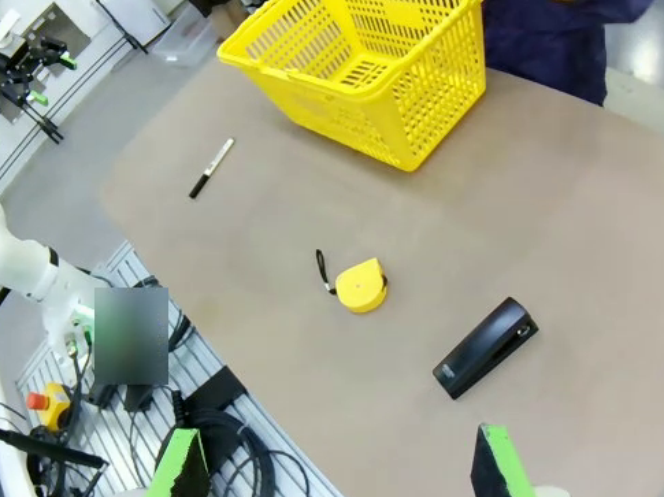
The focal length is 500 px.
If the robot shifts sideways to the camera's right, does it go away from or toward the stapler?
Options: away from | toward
toward
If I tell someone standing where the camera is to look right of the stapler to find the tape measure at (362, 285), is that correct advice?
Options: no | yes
no
